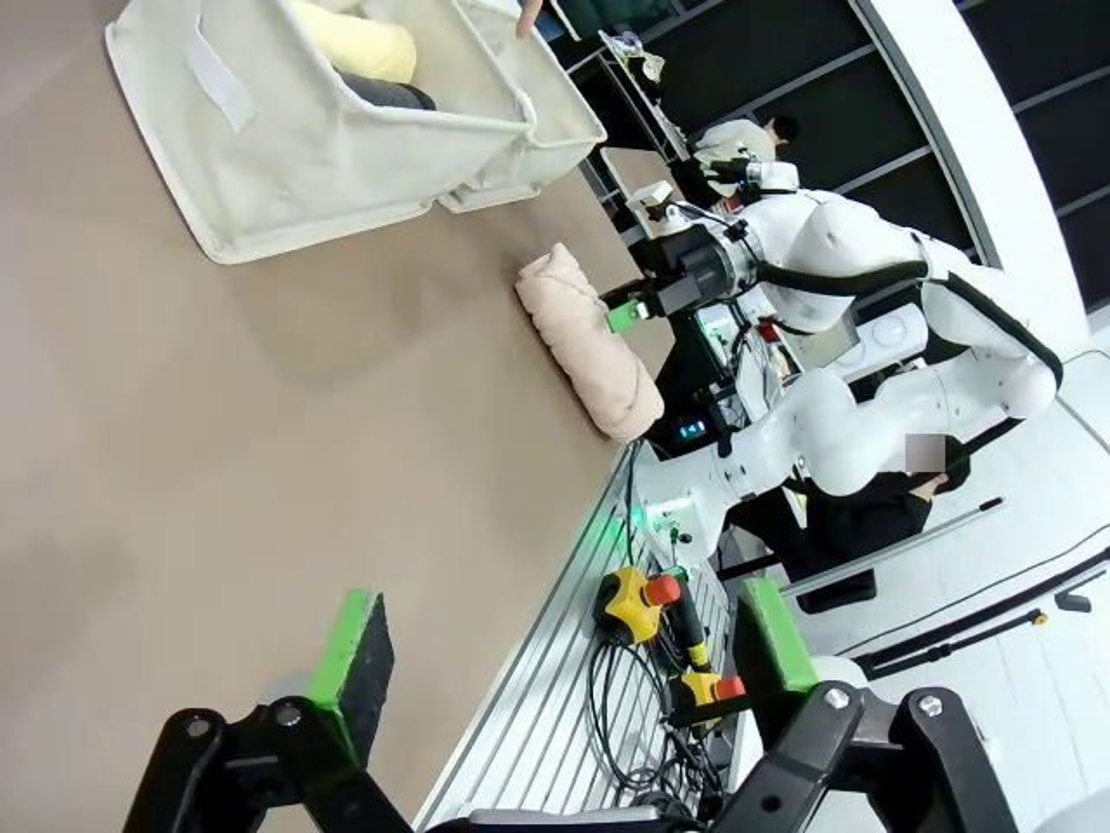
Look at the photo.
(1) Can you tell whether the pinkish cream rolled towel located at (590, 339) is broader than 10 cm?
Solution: no
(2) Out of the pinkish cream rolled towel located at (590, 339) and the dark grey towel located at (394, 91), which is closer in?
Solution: the dark grey towel
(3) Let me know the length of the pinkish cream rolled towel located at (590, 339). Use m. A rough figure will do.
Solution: 0.21 m
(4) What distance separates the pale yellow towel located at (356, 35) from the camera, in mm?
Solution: 433 mm
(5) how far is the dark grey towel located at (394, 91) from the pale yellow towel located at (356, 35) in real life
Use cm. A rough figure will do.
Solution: 7 cm
